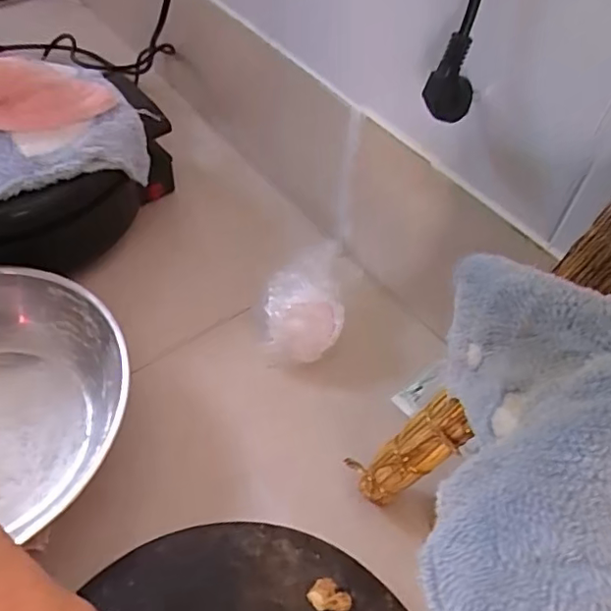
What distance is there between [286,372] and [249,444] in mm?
87

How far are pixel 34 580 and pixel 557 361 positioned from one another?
306mm

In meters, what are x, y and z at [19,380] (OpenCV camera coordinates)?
(-0.310, 0.081, 0.609)

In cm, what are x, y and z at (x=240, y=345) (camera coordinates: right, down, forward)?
(-7.3, 4.4, 62.9)

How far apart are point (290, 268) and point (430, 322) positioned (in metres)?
0.182

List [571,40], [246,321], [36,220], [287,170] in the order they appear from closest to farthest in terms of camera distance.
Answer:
[571,40]
[36,220]
[246,321]
[287,170]

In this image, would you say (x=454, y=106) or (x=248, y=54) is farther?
(x=248, y=54)

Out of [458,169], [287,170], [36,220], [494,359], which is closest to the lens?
[494,359]

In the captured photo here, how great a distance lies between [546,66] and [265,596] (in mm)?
464

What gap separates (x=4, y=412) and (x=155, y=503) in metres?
0.196

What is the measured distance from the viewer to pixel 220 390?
1.986 ft

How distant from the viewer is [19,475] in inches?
21.30

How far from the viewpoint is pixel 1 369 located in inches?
24.19

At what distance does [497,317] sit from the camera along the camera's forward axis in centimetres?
36.3

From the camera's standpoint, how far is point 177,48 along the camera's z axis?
83.5 centimetres

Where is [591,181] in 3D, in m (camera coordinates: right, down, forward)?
(0.238, -0.103, 0.467)

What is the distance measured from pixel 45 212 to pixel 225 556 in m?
0.388

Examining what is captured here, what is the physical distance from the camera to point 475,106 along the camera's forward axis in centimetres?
44.5

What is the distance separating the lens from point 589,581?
0.677ft

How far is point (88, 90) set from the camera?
26.16 inches

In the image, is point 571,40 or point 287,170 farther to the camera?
point 287,170

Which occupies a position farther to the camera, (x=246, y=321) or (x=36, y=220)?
(x=246, y=321)

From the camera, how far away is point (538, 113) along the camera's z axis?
1.478 feet
